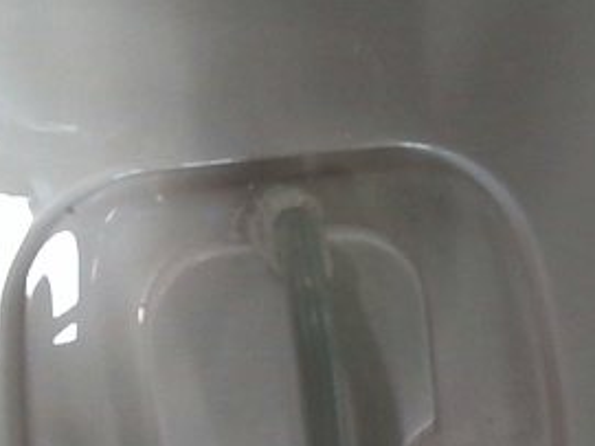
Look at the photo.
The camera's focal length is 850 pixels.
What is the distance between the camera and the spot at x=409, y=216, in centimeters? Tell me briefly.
The spot at x=409, y=216 sits about 15.8cm away.

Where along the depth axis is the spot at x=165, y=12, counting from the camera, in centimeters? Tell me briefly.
The spot at x=165, y=12 sits about 14.7cm away.

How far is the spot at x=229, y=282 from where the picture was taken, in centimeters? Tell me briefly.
Roughly 15.9cm from the viewpoint.

